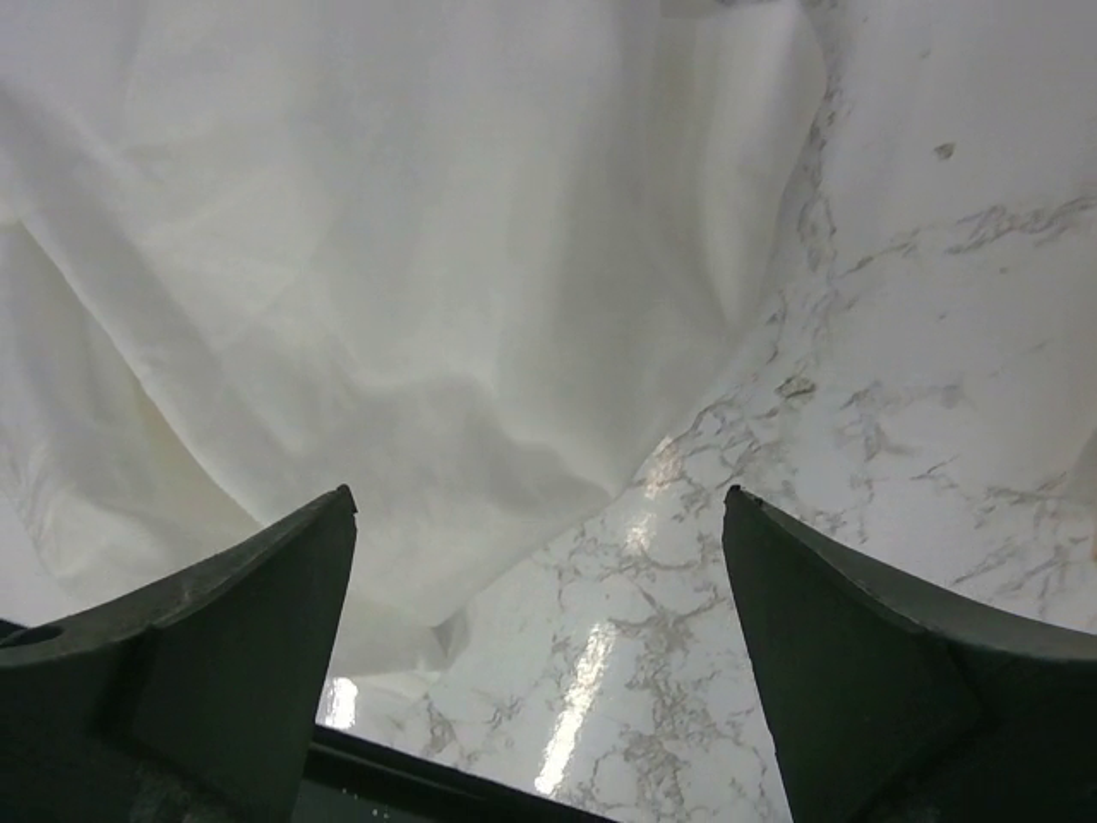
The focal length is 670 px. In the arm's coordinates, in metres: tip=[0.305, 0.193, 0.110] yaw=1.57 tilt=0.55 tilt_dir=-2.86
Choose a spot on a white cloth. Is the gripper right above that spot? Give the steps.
White cloth: at (429, 256)
Where the gripper would land: (569, 420)
Error right in the picture ≈ -0.040 m
Error up in the picture ≈ 0.048 m
Picture right, in the arm's axes = (cos(yaw), sin(yaw)) = (cos(1.57), sin(1.57)) = (0.001, 1.000)
Picture up, in the arm's axes = (-sin(yaw), cos(yaw)) = (-1.000, 0.001)
Move = error right · picture right + error up · picture up = -0.040 · (0.001, 1.000) + 0.048 · (-1.000, 0.001) = (-0.048, -0.040) m
New position = tip + move = (0.305, 0.193) + (-0.048, -0.040) = (0.257, 0.153) m
Length of the move = √((-0.048)² + (-0.040)²) = 0.062 m
Lined up (within 0.02 m)? 0.062 ≥ 0.02, so no
